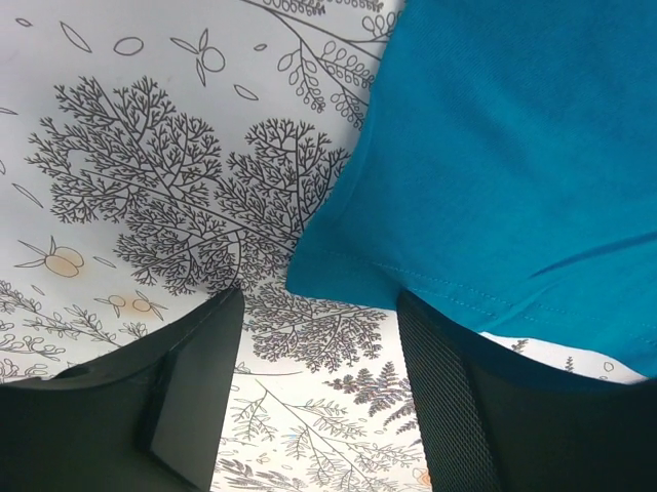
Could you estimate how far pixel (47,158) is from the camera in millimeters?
115mm

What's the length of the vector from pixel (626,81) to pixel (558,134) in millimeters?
18mm

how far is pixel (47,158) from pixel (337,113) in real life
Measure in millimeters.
84mm

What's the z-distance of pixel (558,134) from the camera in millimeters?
110mm

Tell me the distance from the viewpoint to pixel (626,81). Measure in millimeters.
101mm

